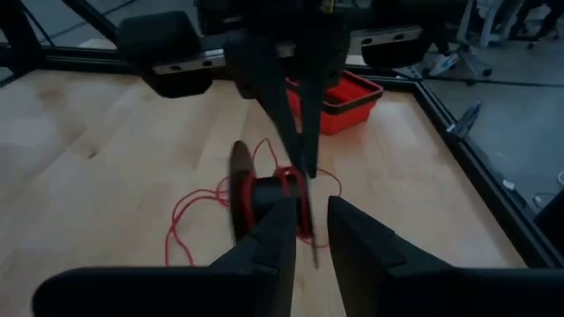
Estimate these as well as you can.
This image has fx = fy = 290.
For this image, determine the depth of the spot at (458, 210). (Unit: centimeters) approximately 32.2 cm
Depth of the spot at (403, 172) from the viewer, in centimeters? approximately 36.8 cm
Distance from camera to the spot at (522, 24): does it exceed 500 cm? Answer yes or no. no
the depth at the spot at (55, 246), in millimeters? approximately 259 mm
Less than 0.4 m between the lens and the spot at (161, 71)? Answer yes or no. yes
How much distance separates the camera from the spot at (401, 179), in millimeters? approximately 357 mm
